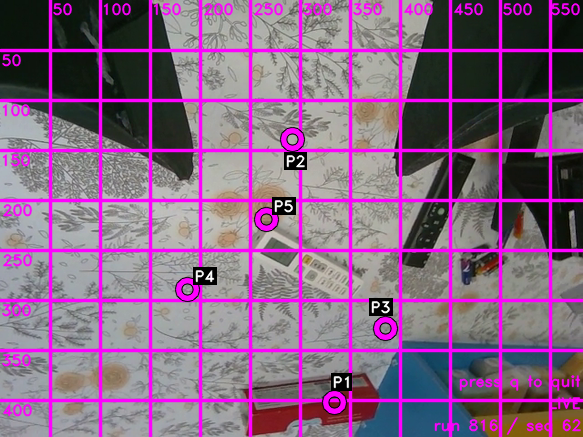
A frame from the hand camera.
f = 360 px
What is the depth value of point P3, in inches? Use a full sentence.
The camera is separated from point P3 by 19.9 inches.

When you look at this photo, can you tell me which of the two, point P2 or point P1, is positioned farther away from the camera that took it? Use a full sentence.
Of point P2 and point P1, the one with the larger depth is point P1.

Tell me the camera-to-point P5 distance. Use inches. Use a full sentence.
From where the picture was taken, point P5 is about 15.0 inches away.

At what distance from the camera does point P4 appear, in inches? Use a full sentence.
Along the camera's viewing axis, point P4 is 15.2 inches out.

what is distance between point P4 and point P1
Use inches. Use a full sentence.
In the real scene, point P4 and point P1 are separated by 9.9 inches, point to point.

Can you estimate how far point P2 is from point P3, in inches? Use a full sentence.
As the crow flies, point P3 to point P2 is 12.2 inches.

